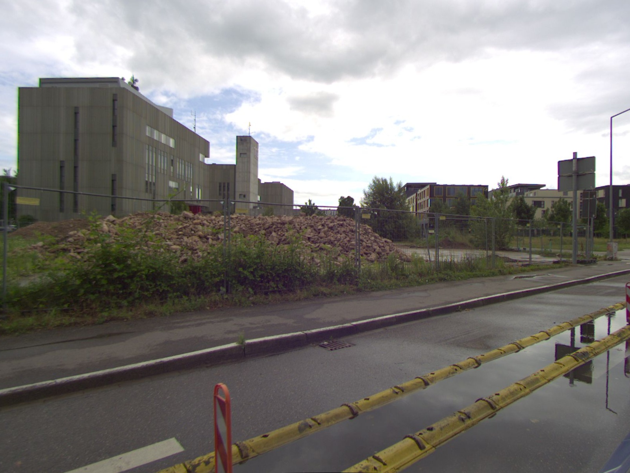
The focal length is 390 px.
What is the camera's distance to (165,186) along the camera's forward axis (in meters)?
79.8

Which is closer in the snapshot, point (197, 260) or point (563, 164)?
point (197, 260)

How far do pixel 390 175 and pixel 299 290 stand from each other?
4501 cm

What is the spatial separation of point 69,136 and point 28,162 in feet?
26.6

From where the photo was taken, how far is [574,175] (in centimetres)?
1798

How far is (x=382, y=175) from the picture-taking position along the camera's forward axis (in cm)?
5433

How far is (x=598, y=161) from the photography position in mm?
17197

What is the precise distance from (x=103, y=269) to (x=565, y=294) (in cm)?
1081

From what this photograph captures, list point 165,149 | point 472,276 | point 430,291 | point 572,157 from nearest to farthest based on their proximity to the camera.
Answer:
point 430,291 < point 472,276 < point 572,157 < point 165,149

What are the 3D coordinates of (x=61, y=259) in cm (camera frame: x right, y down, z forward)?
(-431, 38, 692)

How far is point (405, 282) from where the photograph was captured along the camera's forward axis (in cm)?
1043

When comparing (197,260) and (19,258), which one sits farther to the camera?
(19,258)

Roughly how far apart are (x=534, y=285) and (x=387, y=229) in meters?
39.4

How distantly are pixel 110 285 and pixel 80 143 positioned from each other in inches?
2755

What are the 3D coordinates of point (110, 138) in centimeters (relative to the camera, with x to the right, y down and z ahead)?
(-3327, -1532, 6527)

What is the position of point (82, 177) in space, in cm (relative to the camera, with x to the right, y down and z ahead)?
(-3770, -916, 6564)

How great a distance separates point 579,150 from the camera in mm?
17646

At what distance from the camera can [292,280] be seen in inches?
349

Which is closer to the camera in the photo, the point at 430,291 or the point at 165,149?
the point at 430,291

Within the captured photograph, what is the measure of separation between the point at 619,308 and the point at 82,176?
241ft

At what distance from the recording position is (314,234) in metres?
18.6

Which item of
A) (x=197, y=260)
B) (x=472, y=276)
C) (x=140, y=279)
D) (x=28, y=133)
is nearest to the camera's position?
(x=140, y=279)

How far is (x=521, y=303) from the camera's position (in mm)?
8810
